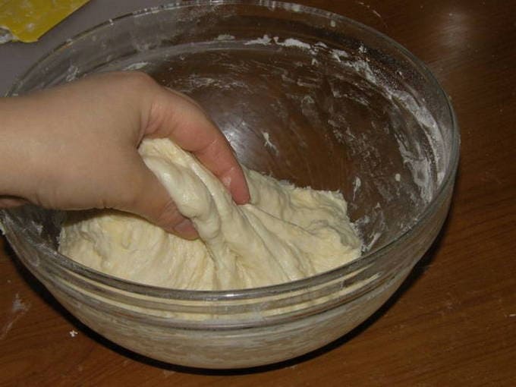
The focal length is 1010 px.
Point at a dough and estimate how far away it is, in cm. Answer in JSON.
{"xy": [223, 232], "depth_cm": 63.2}
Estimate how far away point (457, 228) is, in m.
0.699
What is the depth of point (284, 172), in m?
0.760
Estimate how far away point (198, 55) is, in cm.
73.7
